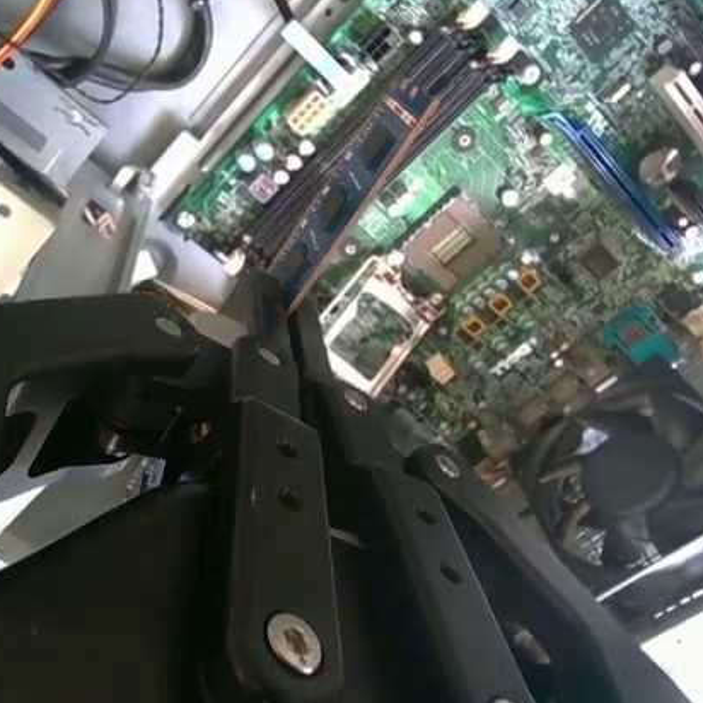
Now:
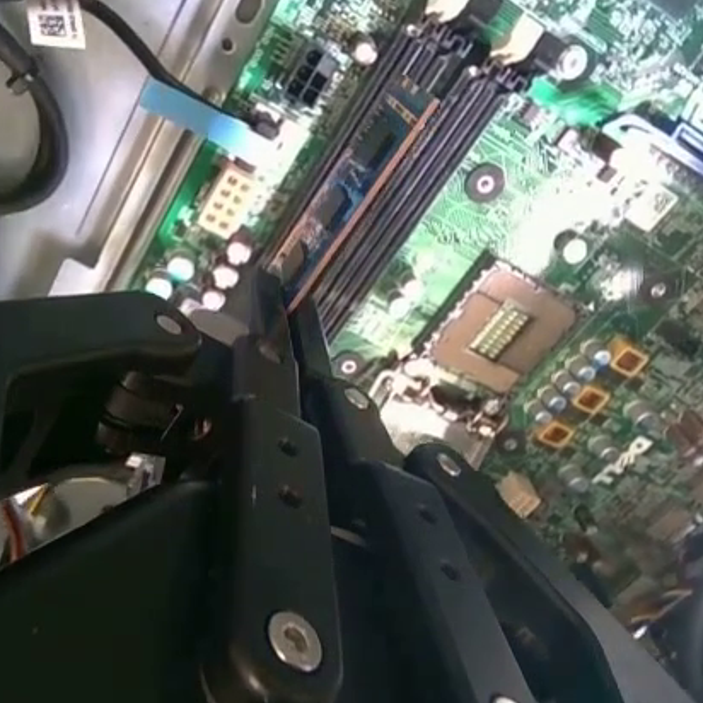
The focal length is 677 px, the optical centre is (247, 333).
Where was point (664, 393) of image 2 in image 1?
[545, 313]
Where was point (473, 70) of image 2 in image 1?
[474, 64]
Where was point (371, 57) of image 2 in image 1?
[418, 40]
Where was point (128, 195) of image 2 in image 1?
[237, 95]
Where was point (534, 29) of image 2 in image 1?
[514, 46]
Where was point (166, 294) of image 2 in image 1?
[247, 169]
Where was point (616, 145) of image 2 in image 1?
[546, 132]
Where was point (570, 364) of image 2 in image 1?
[491, 278]
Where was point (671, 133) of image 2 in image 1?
[578, 131]
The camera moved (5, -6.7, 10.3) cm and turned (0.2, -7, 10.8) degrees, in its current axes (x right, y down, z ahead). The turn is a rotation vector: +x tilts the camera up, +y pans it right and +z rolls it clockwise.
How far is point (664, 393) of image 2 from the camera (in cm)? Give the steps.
Same point in image 1: (545, 313)
Lens distortion: small
Without the rotation = (545, 313) rotated by (-0.2, 7, -10.8) degrees = (640, 247)
Parallax in y = 247 − 393 = -146 px
Pixels from centre = 247 − 333 = -86 px
Depth = (focal length × move down − pixels from centre × move ahead) ÷ parallax = (677 × (-6.7) − (-86) × 10.3) ÷ (-146) = (-4535.9 − (-885.8)) ÷ (-146) = -3650.1 ÷ (-146) = 25.0 cm
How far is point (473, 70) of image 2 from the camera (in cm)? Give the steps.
Same point in image 1: (474, 64)
Lens distortion: small
Without the rotation = (474, 64) rotated by (-0.2, 7, -10.8) degrees = (511, 7)
Parallax in y = 7 − 70 = -63 px
Pixels from centre = 7 − 333 = -326 px
Depth = (focal length × move down − pixels from centre × move ahead) ÷ parallax = (677 × (-6.7) − (-326) × 10.3) ÷ (-63) = (-4535.9 − (-3357.8)) ÷ (-63) = -1178.1 ÷ (-63) = 18.7 cm
